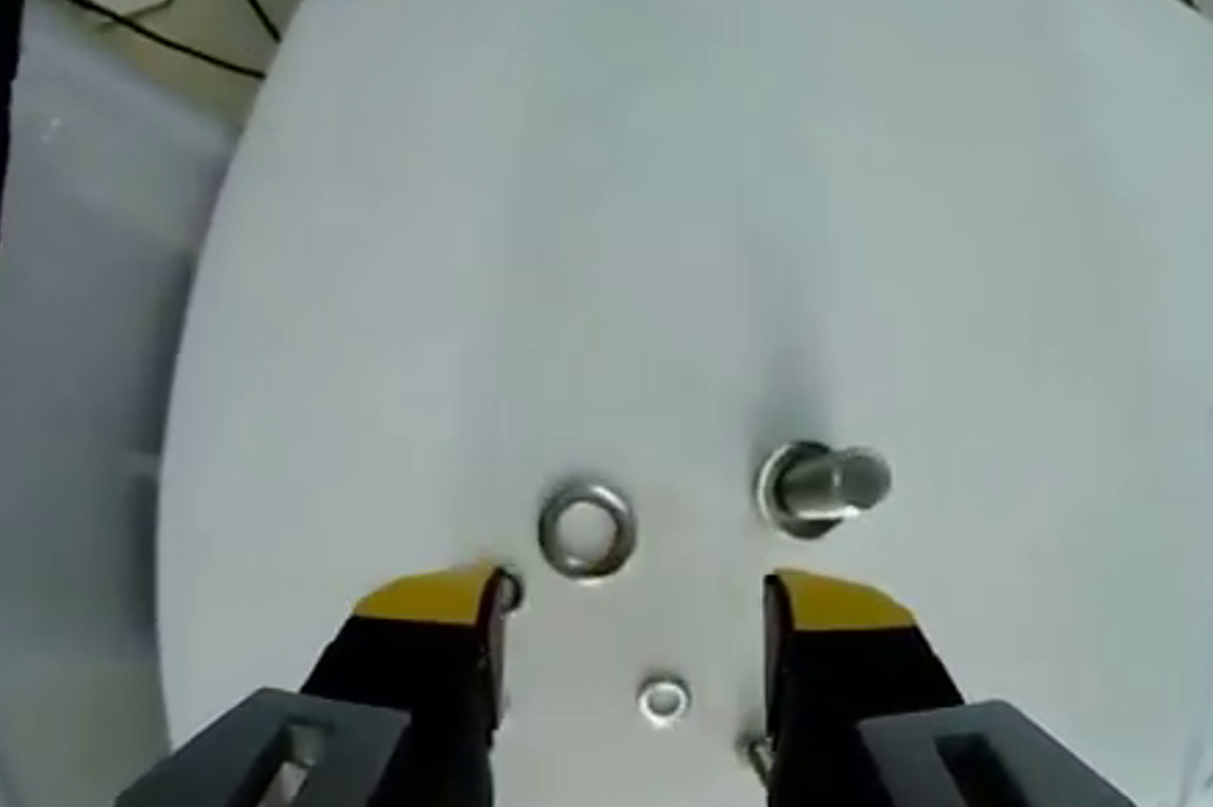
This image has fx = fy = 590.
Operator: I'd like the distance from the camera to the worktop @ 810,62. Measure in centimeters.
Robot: 27.3
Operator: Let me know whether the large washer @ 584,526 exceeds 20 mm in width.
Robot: Yes
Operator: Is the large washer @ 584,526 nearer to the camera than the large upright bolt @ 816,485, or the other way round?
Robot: large upright bolt
